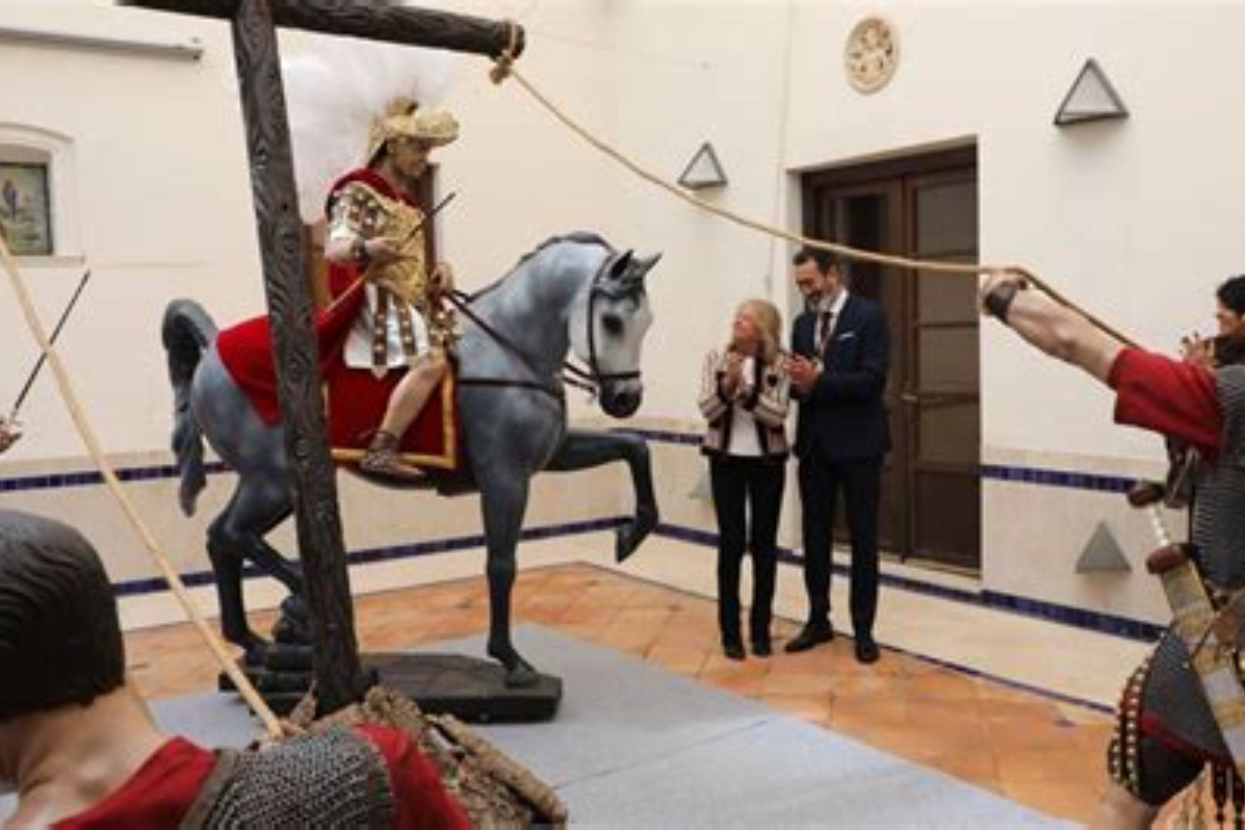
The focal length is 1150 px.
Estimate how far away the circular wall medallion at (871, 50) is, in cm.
580.3
